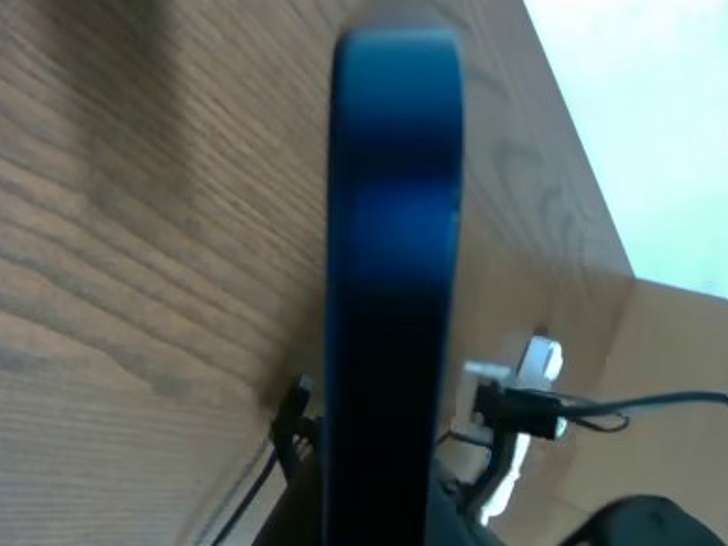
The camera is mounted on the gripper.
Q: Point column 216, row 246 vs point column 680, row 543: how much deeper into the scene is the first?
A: 64 mm
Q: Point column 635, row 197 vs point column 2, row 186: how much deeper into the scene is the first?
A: 558 mm
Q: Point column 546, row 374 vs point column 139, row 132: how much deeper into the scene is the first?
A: 445 mm
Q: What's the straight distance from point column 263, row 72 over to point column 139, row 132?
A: 70 mm
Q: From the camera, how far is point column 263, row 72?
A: 284 mm
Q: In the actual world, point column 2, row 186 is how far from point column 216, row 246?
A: 100 mm
